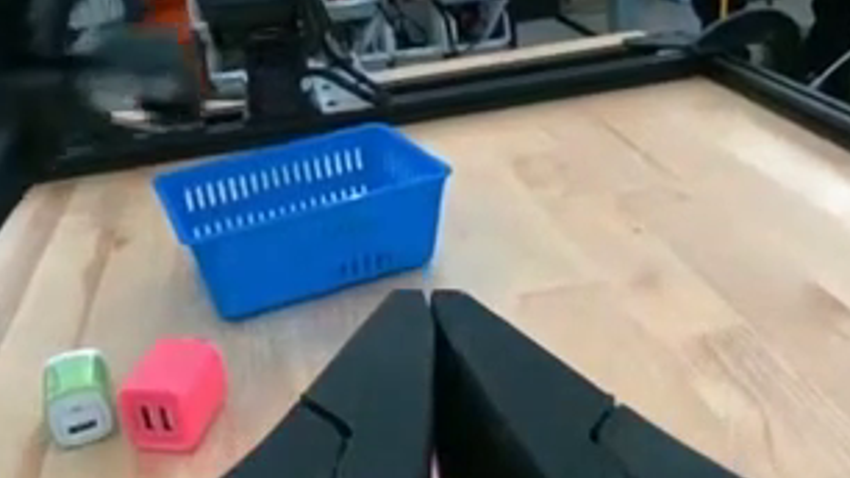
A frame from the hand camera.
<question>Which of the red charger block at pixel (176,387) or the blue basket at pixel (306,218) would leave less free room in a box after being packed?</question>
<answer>The blue basket</answer>
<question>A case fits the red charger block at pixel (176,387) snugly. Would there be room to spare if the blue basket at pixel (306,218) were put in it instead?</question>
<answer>No</answer>
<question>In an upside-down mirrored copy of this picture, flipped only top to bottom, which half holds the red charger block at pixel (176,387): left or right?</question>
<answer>Left</answer>
